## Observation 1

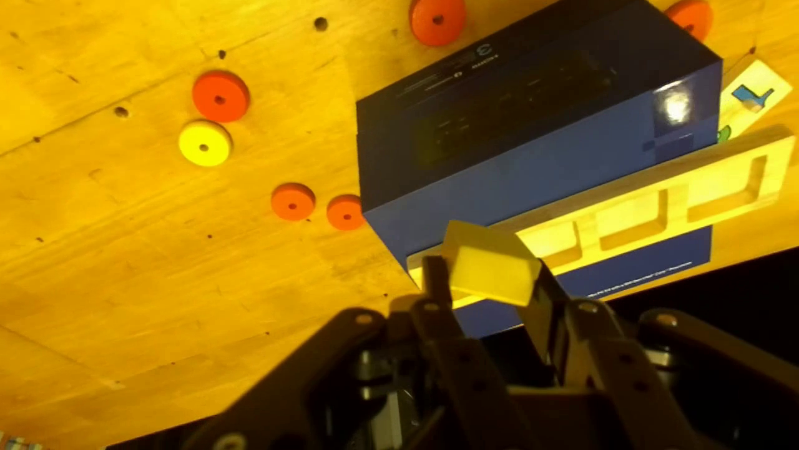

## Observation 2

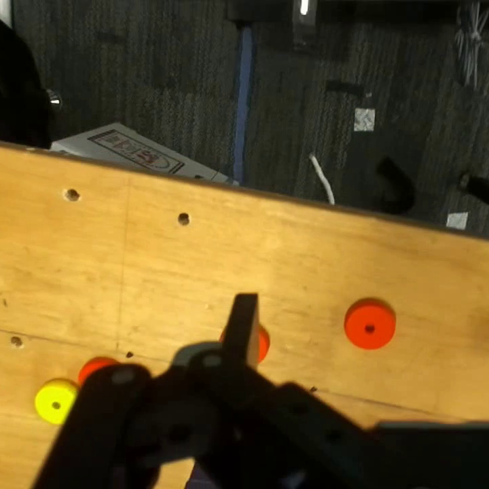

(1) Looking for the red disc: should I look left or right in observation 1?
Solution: left
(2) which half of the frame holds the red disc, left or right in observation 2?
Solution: right
